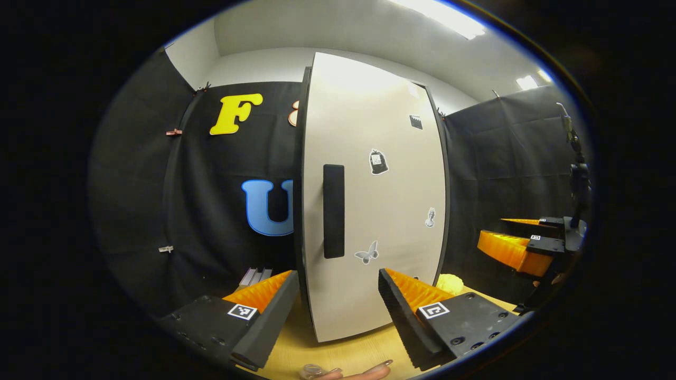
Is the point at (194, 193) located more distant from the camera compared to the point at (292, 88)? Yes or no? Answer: no
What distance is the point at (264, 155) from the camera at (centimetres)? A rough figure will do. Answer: 77 cm
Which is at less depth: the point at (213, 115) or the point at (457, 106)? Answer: the point at (213, 115)
